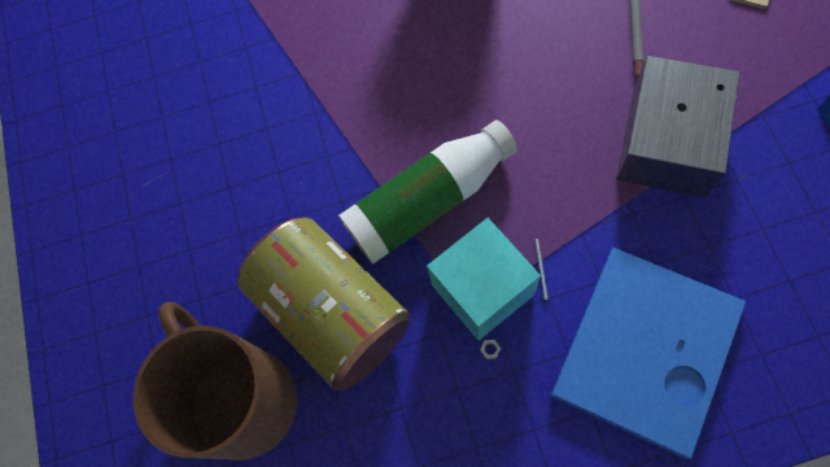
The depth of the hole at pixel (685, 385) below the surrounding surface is 0.5 cm.
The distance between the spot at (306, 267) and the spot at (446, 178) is 12.5 cm.
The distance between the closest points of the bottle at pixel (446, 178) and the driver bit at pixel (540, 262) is 5.8 cm.
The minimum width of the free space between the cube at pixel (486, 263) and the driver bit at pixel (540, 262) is 0.6 cm.
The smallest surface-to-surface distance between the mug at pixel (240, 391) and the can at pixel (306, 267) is 1.7 cm.
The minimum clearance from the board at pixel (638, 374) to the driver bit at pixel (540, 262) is 2.8 cm.
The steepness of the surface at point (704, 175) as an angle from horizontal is 89 deg.
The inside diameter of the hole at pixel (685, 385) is 2.8 cm.
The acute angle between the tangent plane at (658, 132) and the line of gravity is 90 deg.
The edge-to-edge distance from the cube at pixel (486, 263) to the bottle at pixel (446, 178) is 3.2 cm.
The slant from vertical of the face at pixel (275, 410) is 0 deg.
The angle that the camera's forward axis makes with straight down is 20 deg.
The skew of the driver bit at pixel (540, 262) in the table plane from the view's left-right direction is 85 deg.
